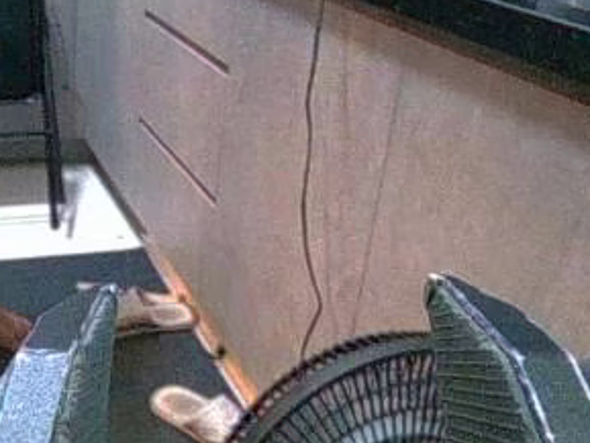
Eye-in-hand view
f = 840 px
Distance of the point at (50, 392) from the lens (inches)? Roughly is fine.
Its depth is about 3 in.
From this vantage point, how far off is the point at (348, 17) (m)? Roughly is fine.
1.03 m from the camera.
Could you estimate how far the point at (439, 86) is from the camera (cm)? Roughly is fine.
Somewhere near 90 cm.
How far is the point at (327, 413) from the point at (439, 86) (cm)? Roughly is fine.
About 41 cm, straight-line.
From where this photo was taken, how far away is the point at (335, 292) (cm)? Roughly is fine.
Approximately 112 cm.
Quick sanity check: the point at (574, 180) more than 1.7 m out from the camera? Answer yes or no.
no
